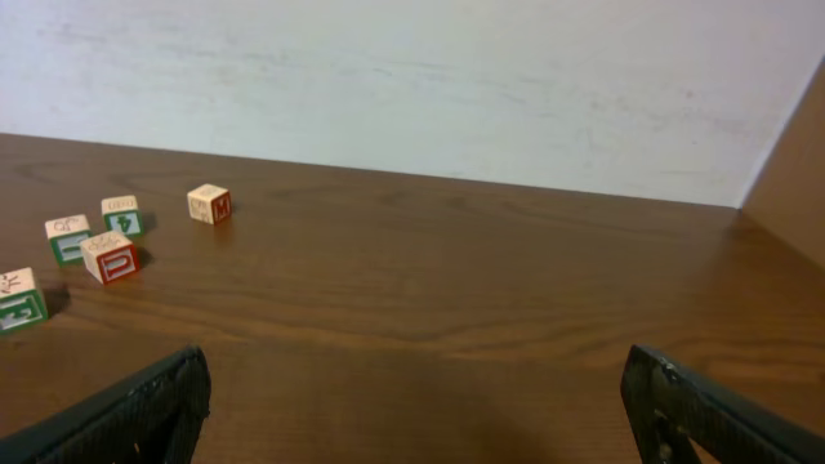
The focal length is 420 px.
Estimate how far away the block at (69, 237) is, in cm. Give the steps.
Physical size ≈ 3.9 cm
Endpoints: (66, 218), (74, 261)
Apparent size = √((74 − 66)² + (261 − 218)²) = 44 px
Depth = focal length × physical size ÷ apparent size = 420 × 3.9 ÷ 44 = 37.2 cm
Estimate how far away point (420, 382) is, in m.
0.300
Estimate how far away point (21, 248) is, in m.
0.373
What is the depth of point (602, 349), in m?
0.350
